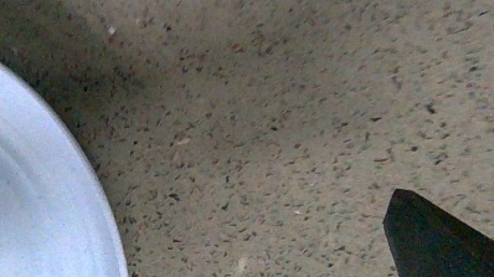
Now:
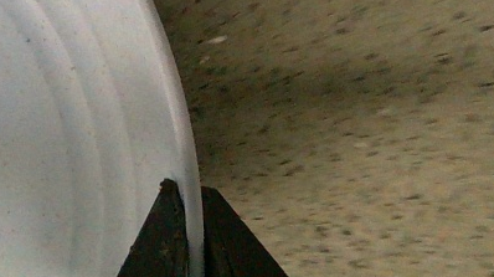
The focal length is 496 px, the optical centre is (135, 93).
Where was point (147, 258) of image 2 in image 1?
on the gripper
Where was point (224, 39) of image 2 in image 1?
[188, 140]
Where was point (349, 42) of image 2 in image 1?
[281, 136]
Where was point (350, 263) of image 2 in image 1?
out of view
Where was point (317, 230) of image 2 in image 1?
out of view
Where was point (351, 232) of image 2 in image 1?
out of view
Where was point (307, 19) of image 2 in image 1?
[249, 121]
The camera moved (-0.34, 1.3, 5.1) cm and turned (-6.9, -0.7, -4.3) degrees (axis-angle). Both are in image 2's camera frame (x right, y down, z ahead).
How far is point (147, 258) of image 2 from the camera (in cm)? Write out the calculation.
Same point in image 1: it moves with the camera, so can't triangulate
Depth ~ 7.8 cm
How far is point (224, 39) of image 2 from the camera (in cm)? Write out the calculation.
Same point in image 1: (188, 140)
Lens distortion: small
With the camera's turn undone = (188, 140) rotated by (6.9, 0.7, 4.3) degrees = (192, 84)
Disparity in y = 84 - 39 = 45 px
Pixels from centre = 84 - 93 = -9 px
Depth = (focal length * move down - pixels from centre * move ahead) / disparity = (496 * 1.3 - (-9) * 5.1) / 45 = (644.8 - (-45.9)) / 45 = 690.7 / 45 = 15.3 cm
